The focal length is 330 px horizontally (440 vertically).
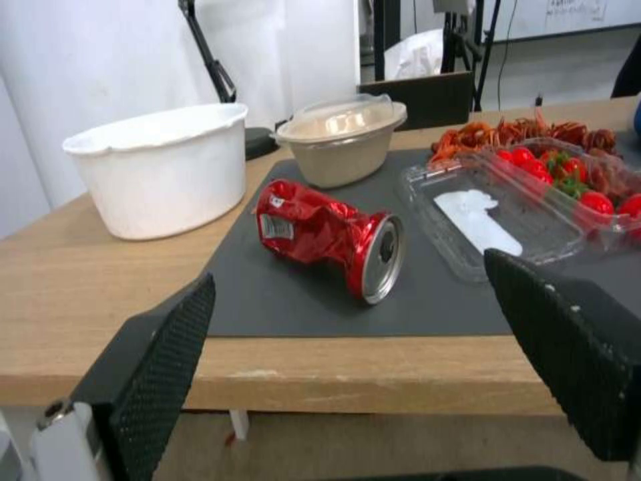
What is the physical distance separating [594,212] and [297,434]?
1.010m

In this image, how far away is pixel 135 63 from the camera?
0.785 metres

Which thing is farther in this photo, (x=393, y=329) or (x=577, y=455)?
(x=577, y=455)

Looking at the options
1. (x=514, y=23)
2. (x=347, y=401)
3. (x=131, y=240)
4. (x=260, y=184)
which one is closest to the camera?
(x=347, y=401)

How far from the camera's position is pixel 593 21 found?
219.7 cm

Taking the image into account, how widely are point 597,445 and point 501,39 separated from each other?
2767 millimetres

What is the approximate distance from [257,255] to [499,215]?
0.783 ft

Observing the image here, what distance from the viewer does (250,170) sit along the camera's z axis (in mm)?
570

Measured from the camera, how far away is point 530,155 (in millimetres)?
391

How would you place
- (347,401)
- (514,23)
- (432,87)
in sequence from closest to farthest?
(347,401), (432,87), (514,23)

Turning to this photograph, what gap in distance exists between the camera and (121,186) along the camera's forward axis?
0.350 metres

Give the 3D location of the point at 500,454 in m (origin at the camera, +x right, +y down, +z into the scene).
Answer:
(0.535, 0.466, 0.952)

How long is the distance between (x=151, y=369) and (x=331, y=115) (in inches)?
17.71

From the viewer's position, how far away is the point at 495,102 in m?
2.604

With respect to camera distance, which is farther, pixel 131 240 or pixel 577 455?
pixel 577 455

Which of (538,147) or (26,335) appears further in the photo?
(538,147)

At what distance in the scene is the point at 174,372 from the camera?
8.7cm

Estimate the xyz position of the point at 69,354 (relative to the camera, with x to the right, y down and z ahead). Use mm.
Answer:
(-187, 62, 243)

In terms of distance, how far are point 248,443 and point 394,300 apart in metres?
1.006

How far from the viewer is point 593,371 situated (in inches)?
2.81

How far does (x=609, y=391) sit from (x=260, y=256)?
0.278 metres

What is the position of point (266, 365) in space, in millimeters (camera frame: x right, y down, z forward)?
(-33, 58, 207)

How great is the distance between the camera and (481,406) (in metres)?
0.179
